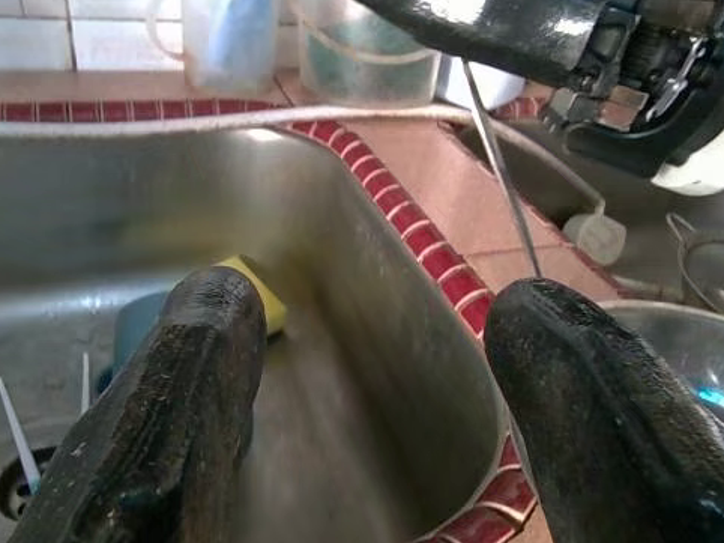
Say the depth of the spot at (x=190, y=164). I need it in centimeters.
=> 40.5 centimeters from the camera.
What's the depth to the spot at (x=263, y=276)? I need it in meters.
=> Close to 0.456 meters.
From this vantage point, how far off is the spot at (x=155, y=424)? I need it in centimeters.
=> The depth is 6.3 centimeters.
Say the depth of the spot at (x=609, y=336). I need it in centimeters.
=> That's 7.9 centimeters.
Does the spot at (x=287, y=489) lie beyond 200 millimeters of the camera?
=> Yep.
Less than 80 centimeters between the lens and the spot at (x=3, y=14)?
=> Yep.
